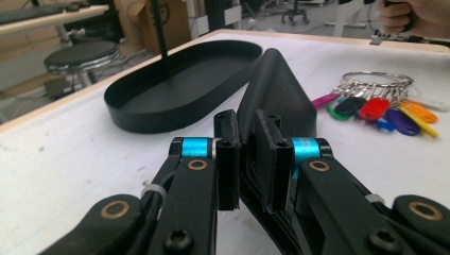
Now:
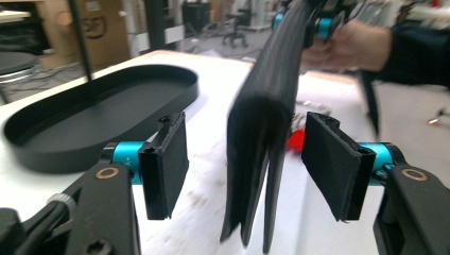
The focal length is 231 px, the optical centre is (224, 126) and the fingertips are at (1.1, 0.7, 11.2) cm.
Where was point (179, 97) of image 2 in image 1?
[244, 69]
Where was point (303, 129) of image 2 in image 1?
[379, 98]
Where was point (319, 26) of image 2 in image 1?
out of view
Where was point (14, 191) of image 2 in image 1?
[115, 145]
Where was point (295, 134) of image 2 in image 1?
[370, 103]
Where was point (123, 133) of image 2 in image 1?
[194, 101]
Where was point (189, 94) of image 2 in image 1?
[254, 66]
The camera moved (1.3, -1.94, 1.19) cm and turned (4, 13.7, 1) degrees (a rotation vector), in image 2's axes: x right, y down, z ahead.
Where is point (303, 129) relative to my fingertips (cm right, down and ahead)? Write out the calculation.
Same point in image 1: (379, 98)
Lens distortion: small
Corrected for the turn = (379, 98) rotated by (-4, -13.7, -1) degrees = (308, 115)
Shift in y = 115 - 129 = -14 px
Pixels from centre = 115 - 126 = -11 px
Depth = (focal length × move down - pixels from centre × move ahead) / shift = (231 × (-1.94) - (-11) × 1.19) / (-14) = (-448.14 - (-13.09)) / (-14) = -435.05 / (-14) = 31.1 cm
Right of the camera = (x - centre x) × depth / focal length = (303 - 224) × 31.1 / 231 = 10.6 cm
Down from the camera = (y - centre y) × depth / focal length = (129 - 126) × 31.1 / 231 = 0.4 cm
From the fingertips = (right, down, depth) - fingertips = (10.6, 0.4, 31.1) - (1.1, 0.7, 11.2) = (9.5, -0.3, 19.9) cm
Between the fingers? no
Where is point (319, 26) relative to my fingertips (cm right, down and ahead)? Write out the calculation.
Same point in image 1: out of view, so can't triangulate
Estimated depth ≈ 21.5 cm
Right of the camera ≈ 9.0 cm
Down from the camera ≈ -9.4 cm
From the fingertips = (right, down, depth) - fingertips = (9.0, -9.4, 21.5) - (1.1, 0.7, 11.2) = (7.9, -10.1, 10.3) cm
Between the fingers? no
